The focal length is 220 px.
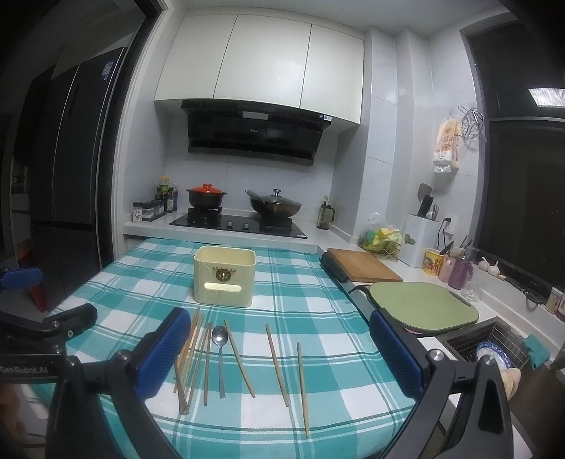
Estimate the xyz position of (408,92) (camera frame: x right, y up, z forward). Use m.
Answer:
(0.742, 0.873, 0.852)

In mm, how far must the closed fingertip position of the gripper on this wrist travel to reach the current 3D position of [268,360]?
325

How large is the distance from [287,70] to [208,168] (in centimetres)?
86.5

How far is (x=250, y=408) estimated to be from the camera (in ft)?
0.882

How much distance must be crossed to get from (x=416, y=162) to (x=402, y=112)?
332 millimetres

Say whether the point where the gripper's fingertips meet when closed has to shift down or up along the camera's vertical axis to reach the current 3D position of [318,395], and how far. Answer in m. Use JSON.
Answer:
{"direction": "down", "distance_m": 0.228}

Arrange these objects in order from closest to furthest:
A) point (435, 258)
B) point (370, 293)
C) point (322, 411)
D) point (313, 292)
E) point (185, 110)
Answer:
point (322, 411), point (370, 293), point (313, 292), point (435, 258), point (185, 110)

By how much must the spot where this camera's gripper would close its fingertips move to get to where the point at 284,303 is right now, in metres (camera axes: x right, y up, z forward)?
(0.015, -0.134, 0.482)

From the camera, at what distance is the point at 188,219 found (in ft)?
3.832

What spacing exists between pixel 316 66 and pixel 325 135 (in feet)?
1.868

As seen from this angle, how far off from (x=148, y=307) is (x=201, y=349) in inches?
8.19

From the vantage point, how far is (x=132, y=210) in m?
0.999

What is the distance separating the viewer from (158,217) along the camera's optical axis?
3.846ft

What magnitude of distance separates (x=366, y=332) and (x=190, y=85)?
1.430 m

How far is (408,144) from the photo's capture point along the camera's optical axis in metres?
0.925

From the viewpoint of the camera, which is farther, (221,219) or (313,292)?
(221,219)

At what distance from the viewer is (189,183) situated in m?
1.453

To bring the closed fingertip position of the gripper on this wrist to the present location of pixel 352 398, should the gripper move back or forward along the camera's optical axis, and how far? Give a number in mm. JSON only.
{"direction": "forward", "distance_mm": 172}

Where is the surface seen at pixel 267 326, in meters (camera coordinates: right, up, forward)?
(-0.028, -0.196, 0.494)

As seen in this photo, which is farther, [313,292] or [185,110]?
[185,110]

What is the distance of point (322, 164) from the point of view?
1524mm

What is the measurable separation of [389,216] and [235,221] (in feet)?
3.021

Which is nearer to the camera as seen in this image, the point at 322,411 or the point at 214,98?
the point at 322,411

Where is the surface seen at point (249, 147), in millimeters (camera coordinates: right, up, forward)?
(-193, 641, 1333)

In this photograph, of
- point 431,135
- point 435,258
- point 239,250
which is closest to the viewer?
point 239,250

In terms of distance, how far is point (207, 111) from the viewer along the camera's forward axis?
106.9 cm

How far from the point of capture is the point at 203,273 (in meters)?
0.519
